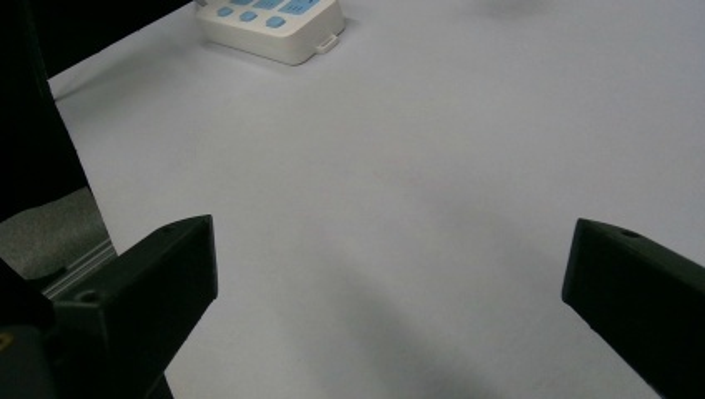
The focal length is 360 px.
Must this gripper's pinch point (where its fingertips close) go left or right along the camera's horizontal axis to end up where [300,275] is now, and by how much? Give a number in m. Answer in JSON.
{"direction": "left", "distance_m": 0.035}

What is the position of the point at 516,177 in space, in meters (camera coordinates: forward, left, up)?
(0.186, -0.085, 0.012)

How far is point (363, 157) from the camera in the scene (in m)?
0.225

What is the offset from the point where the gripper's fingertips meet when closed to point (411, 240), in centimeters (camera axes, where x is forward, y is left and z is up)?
(6.8, -2.1, -1.2)

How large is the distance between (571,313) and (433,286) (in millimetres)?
55

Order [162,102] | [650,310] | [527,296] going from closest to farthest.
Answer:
[650,310], [527,296], [162,102]

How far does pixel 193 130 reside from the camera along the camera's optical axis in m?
0.297

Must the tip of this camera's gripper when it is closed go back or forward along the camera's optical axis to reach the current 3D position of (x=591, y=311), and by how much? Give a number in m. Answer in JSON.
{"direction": "back", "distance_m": 0.032}

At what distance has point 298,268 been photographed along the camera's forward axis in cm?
18.9

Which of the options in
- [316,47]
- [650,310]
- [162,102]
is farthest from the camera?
[162,102]

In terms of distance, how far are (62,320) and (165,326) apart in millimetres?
20

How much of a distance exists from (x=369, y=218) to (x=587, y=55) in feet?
0.572

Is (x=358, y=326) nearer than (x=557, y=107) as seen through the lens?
Yes

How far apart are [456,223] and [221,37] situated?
315 mm

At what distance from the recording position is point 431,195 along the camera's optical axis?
7.63 inches

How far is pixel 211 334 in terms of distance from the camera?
0.179 meters

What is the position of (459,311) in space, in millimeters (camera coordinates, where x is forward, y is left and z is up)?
(154, -46, -48)

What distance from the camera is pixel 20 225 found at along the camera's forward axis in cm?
145.6

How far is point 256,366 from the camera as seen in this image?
0.163 meters

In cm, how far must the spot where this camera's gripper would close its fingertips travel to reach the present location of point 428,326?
6.6

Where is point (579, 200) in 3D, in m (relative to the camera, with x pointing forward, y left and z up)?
(0.169, -0.108, 0.000)

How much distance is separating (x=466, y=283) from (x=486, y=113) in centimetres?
11.2

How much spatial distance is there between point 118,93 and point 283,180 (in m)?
0.271

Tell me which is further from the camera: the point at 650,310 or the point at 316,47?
the point at 316,47

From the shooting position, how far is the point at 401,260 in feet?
0.575

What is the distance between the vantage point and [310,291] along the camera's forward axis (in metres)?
0.179

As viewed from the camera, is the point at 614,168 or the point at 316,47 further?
the point at 316,47
